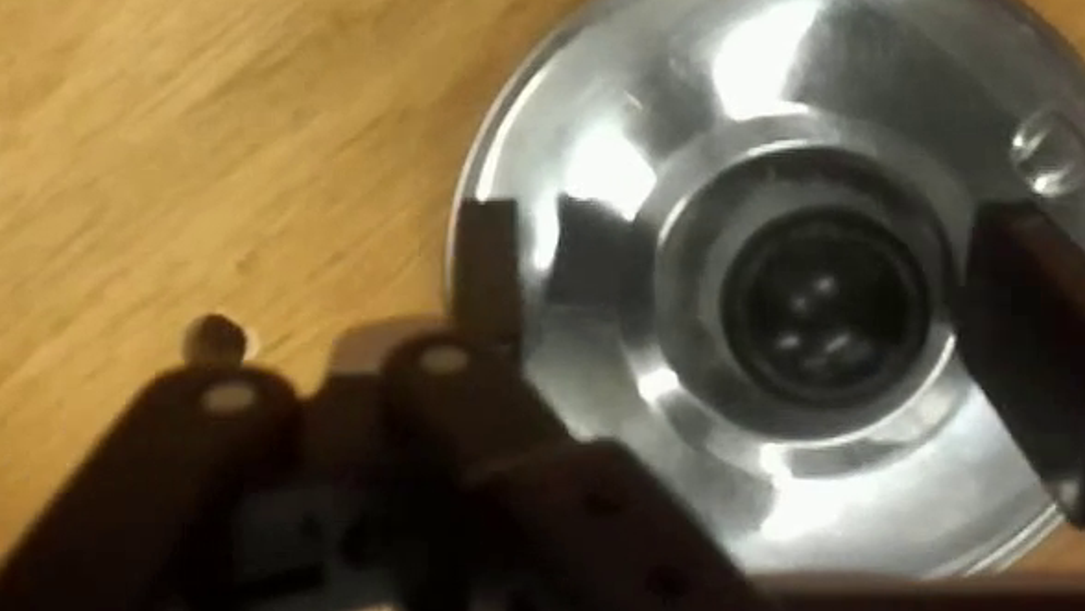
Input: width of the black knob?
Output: 2.4 cm
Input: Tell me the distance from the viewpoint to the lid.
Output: 17.9 cm
